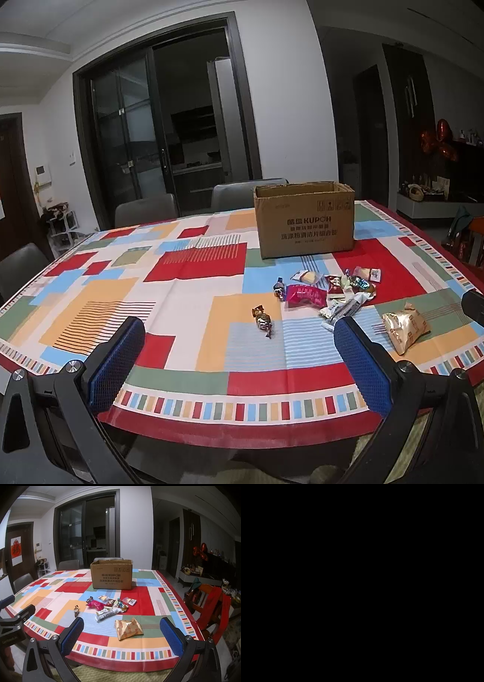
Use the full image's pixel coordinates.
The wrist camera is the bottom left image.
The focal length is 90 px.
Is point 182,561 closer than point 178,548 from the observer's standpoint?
Yes

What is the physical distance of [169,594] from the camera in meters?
0.488

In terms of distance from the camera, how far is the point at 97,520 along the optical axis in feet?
9.754

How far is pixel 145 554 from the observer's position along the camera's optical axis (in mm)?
1563

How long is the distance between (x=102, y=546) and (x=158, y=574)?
3.642 meters

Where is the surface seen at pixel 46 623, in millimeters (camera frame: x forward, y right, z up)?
(280, -320, -144)

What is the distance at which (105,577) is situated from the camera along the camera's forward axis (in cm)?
51.0

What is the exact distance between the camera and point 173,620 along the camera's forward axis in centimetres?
31.6

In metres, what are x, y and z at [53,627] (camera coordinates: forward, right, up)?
(0.273, -0.268, -0.148)

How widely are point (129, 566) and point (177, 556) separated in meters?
2.884

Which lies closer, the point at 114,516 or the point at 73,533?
the point at 114,516

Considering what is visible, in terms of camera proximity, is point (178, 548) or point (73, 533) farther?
point (178, 548)

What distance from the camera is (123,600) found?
437 millimetres

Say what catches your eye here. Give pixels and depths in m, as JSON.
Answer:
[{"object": "brown cardboard box", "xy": [111, 576], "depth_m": 0.505}, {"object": "pink packet", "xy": [96, 604], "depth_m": 0.380}, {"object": "gold packet", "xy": [128, 628], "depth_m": 0.261}]

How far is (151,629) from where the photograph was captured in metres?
0.289

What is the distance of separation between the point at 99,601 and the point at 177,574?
2.894 meters

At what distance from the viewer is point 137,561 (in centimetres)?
164.9

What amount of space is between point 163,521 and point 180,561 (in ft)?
6.778
